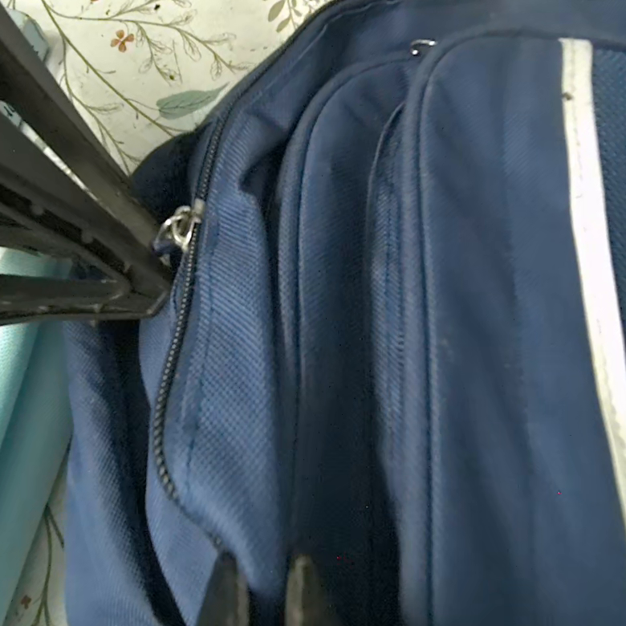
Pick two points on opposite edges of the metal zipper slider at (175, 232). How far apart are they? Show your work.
True size ≈ 1.7 cm
Endpoints: (165, 253), (193, 200)
Apparent size = √((193 − 165)² + (253 − 200)²) = 60 px
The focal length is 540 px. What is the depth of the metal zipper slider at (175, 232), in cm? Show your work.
Distance from the camera = focal length × true size ÷ apparent size = 540 × 1.7 ÷ 60 = 15.3 cm
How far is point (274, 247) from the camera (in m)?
0.13
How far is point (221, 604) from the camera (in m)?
0.08
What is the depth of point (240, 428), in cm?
10.2
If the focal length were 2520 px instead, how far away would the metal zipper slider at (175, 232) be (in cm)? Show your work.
Distance from the camera = focal length × true size ÷ apparent size = 2520 × 1.7 ÷ 60 = 71.4 cm
